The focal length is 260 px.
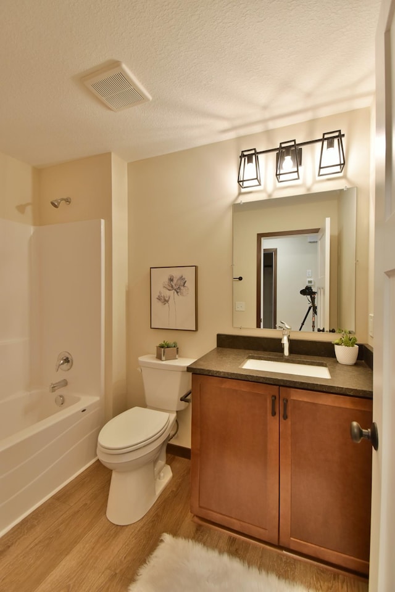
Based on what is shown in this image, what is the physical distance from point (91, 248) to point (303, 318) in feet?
5.78

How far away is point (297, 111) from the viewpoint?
1.70m

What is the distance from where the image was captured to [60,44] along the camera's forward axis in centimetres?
125

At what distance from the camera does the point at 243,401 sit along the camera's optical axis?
1.38 meters

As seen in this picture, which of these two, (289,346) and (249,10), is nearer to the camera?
(249,10)

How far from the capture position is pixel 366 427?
1.17m

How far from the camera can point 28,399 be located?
91.8 inches

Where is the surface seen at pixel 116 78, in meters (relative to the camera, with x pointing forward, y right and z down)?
(1.42, -0.43, -1.17)

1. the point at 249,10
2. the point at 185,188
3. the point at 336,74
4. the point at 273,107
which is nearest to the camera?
the point at 249,10

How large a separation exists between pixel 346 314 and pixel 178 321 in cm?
121

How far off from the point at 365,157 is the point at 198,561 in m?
2.44

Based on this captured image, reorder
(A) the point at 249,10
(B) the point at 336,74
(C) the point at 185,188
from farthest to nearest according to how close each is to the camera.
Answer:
(C) the point at 185,188
(B) the point at 336,74
(A) the point at 249,10

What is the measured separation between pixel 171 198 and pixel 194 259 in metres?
0.56

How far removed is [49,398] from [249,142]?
2.69 metres

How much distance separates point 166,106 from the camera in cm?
167

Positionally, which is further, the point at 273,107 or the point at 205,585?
the point at 273,107

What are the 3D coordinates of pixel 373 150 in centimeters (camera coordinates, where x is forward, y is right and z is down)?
(161, 107, -88)

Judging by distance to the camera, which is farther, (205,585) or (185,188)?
(185,188)

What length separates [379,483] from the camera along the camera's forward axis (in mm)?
690

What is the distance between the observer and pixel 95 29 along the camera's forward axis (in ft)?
3.85

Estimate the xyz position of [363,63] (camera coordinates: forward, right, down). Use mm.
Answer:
(1343, 841, -1180)

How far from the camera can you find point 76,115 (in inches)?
68.9

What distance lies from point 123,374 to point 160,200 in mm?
1549
